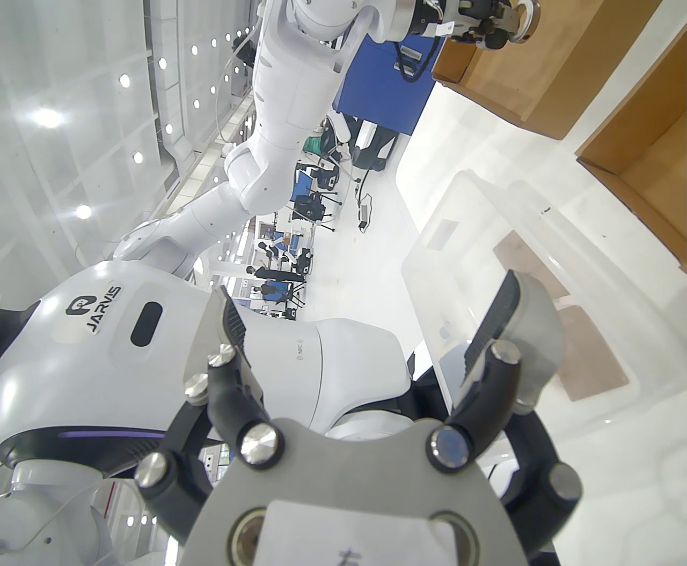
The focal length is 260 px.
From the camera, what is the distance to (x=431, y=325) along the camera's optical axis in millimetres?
385

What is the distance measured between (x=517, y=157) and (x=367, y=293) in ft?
6.725

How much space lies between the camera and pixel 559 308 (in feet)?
0.947

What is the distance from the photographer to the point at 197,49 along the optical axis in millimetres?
4410

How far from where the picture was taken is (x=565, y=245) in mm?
292

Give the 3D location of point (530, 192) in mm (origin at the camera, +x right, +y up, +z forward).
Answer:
(241, 109, 342)

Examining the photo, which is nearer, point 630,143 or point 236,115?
point 630,143

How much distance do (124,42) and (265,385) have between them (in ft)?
17.887

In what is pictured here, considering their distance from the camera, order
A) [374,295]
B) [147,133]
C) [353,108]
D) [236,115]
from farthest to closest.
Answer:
[236,115] > [147,133] > [374,295] > [353,108]

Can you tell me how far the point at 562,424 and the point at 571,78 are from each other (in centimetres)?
37.2

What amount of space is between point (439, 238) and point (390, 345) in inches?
9.82

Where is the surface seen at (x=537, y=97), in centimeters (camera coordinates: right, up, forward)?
(20.4, 19.3, 27.1)

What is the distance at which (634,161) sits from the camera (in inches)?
8.98

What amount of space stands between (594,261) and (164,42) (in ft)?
19.799

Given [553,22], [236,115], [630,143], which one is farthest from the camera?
[236,115]

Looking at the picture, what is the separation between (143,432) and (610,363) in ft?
1.715

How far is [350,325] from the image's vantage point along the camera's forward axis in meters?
0.543

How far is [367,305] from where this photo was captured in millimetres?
2346

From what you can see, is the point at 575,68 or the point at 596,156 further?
the point at 575,68

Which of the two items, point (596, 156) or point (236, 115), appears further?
point (236, 115)

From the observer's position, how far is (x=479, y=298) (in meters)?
0.398

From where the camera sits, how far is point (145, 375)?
0.988 ft

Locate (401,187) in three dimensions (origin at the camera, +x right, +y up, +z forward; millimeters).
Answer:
(133, 225, 679)
